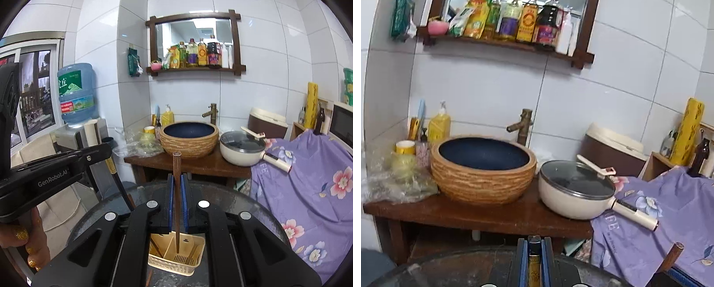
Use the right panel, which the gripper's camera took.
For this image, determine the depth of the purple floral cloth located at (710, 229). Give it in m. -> 0.708 meters
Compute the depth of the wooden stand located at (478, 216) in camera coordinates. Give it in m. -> 0.697 meters
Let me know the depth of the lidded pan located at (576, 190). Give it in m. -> 0.741 meters
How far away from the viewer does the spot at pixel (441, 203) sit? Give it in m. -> 0.719 meters
